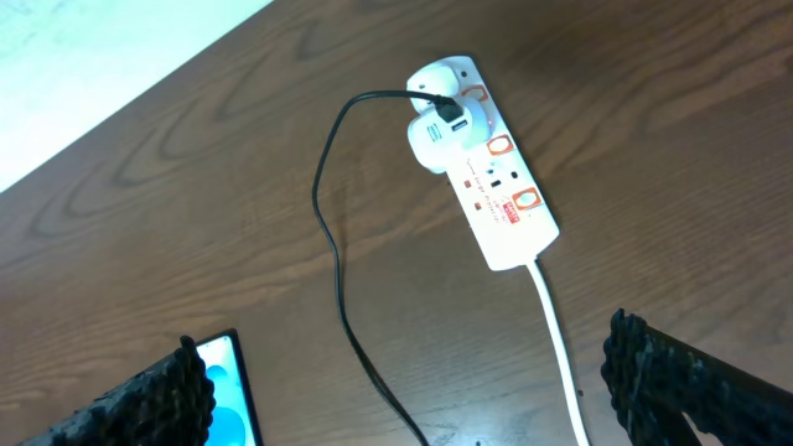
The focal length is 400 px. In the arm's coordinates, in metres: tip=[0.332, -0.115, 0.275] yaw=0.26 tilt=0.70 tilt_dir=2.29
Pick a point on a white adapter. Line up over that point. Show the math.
White adapter: pixel (464, 148)
Going straight down, the gripper lands at: (504, 317)
Offset right in the image ~ -0.022 m
Offset up in the image ~ 0.139 m
Image right, in the arm's axes = (cos(yaw), sin(yaw)) = (cos(0.26), sin(0.26)) = (0.966, 0.257)
Image up, in the arm's axes = (-sin(yaw), cos(yaw)) = (-0.257, 0.966)
Move = offset right * image right + offset up * image up = -0.022 * (0.966, 0.257) + 0.139 * (-0.257, 0.966) = (-0.057, 0.129) m
New position = tip + move = (0.332, -0.115) + (-0.057, 0.129) = (0.275, 0.014) m
Length of the move = sqrt((-0.057)**2 + 0.129**2) = 0.141 m
Lined up before moving (within 0.02 m)? 0.141 >= 0.02, so no
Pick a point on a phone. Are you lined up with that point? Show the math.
Phone: pixel (236, 426)
Going straight down, the gripper lands at: (504, 317)
Offset right in the image ~ -0.290 m
Offset up in the image ~ -0.125 m
Image right, in the arm's axes = (cos(yaw), sin(yaw)) = (cos(0.26), sin(0.26)) = (0.966, 0.257)
Image up, in the arm's axes = (-sin(yaw), cos(yaw)) = (-0.257, 0.966)
Move = offset right * image right + offset up * image up = -0.290 * (0.966, 0.257) + (-0.125) * (-0.257, 0.966) = (-0.248, -0.195) m
New position = tip + move = (0.332, -0.115) + (-0.248, -0.195) = (0.084, -0.310) m
Length of the move = sqrt((-0.248)**2 + (-0.195)**2) = 0.315 m
Lined up (within 0.02 m)? 0.315 >= 0.02, so no
